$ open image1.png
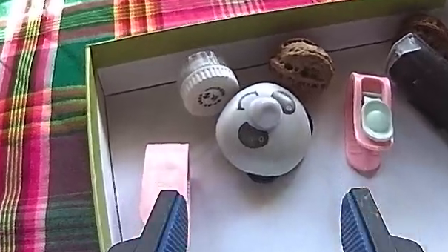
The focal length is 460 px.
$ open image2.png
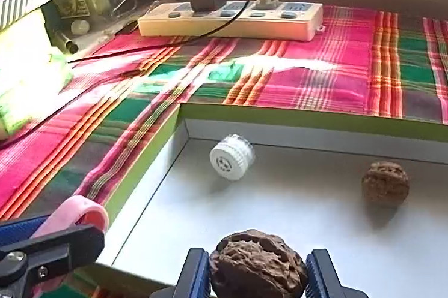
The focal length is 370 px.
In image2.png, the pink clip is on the left.
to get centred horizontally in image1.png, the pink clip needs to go left.
